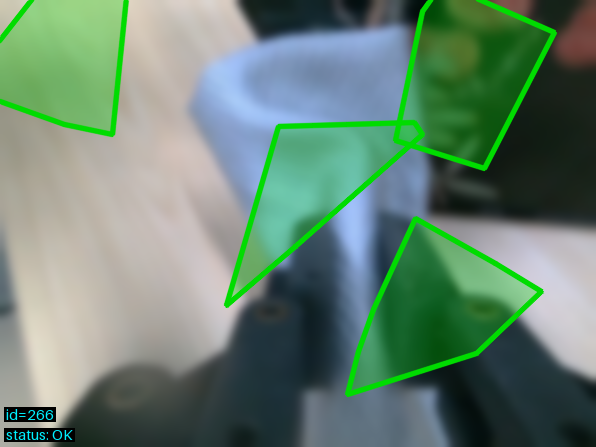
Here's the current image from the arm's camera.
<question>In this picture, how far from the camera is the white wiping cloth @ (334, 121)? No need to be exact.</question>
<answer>10 cm.</answer>
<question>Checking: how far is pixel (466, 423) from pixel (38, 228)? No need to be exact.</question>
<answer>19 cm.</answer>
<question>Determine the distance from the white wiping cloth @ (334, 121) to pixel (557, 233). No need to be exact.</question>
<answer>11 cm.</answer>
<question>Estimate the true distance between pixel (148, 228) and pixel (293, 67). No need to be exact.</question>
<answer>11 cm.</answer>
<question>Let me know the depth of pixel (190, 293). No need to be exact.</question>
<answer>16 cm.</answer>
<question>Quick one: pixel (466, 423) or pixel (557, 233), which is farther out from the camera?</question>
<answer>Pixel (557, 233).</answer>
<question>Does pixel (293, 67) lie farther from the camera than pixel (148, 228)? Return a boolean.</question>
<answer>False</answer>
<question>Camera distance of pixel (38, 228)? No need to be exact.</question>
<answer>19 cm.</answer>
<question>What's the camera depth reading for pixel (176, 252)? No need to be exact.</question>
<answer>17 cm.</answer>
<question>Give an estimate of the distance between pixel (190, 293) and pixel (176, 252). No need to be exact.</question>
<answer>2 cm.</answer>
